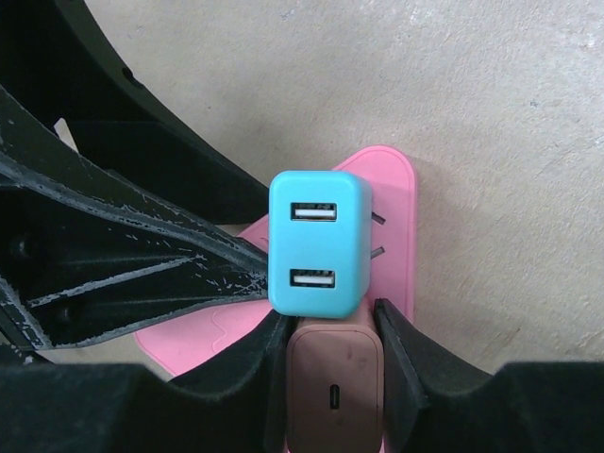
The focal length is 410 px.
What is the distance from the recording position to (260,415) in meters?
0.068

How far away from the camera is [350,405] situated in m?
0.112

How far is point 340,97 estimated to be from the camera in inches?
7.30

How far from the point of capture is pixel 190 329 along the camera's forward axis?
17.1cm

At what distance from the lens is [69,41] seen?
0.139 meters

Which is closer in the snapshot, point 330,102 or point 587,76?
point 587,76

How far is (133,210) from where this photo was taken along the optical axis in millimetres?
120

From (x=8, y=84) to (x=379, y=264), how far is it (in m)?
0.131

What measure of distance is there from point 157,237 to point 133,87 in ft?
0.206

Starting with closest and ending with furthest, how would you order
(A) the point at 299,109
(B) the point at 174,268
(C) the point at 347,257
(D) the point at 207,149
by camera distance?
1. (C) the point at 347,257
2. (B) the point at 174,268
3. (D) the point at 207,149
4. (A) the point at 299,109

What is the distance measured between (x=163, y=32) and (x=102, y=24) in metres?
0.045

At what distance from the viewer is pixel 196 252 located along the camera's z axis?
5.35 inches

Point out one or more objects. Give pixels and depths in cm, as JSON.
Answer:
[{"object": "teal two-port USB plug", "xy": [319, 243], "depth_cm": 11.0}, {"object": "brown plug", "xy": [334, 392], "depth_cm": 11.3}]

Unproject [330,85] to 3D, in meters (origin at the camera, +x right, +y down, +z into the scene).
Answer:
(0.013, -0.064, 0.187)

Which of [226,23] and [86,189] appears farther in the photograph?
[226,23]

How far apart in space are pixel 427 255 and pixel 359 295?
0.074 m

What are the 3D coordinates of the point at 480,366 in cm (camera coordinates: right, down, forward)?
(7.6, 6.0, 16.6)

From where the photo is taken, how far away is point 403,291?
0.148 metres
